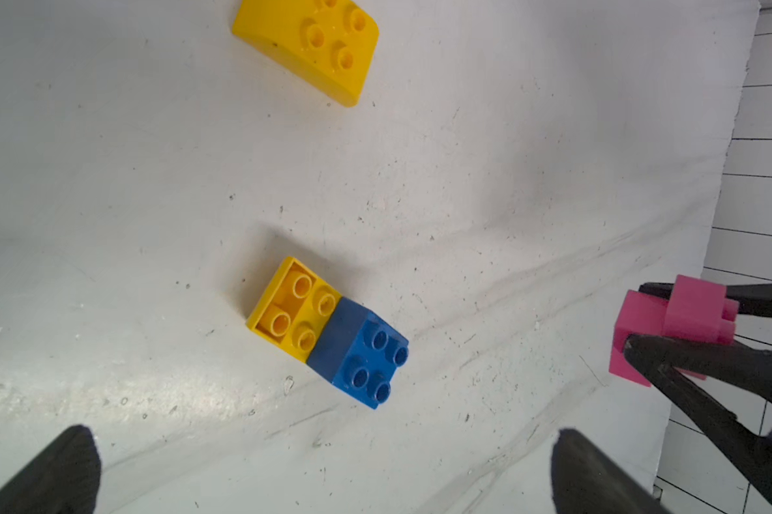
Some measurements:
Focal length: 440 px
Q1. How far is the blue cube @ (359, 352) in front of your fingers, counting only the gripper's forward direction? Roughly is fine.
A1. Approximately 8 cm.

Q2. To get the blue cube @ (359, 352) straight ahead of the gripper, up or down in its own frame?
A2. Down.

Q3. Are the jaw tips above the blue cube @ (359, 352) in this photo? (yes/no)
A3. No.

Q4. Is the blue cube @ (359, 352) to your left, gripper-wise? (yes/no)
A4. no

